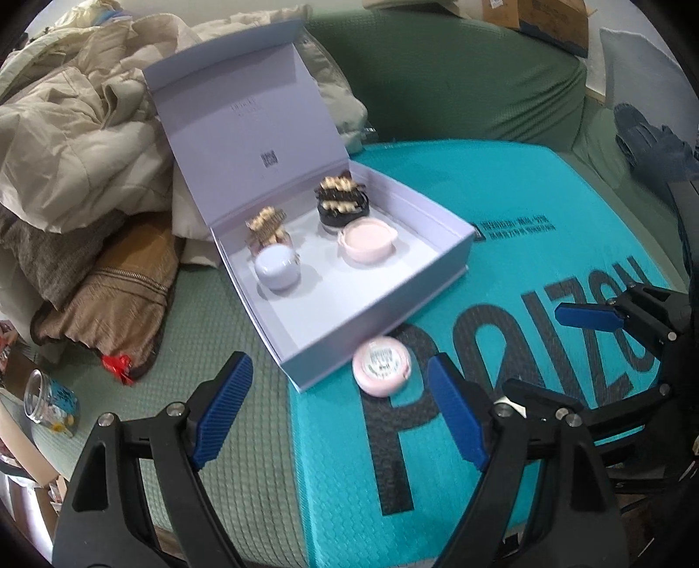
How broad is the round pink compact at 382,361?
4.9 centimeters
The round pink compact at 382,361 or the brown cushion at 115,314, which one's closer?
the round pink compact
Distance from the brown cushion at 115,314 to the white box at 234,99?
31.8 centimeters
